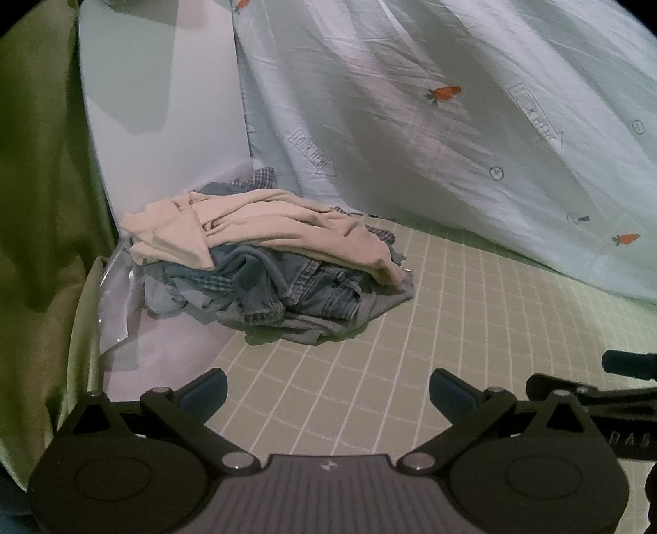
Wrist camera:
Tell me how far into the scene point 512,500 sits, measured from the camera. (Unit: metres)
0.041 m
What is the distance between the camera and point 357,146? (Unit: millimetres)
629 mm
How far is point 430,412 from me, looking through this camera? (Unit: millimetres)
313 mm
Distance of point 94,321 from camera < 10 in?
No
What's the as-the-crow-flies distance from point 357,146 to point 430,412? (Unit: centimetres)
56.2 cm
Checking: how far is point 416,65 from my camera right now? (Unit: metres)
0.461 m
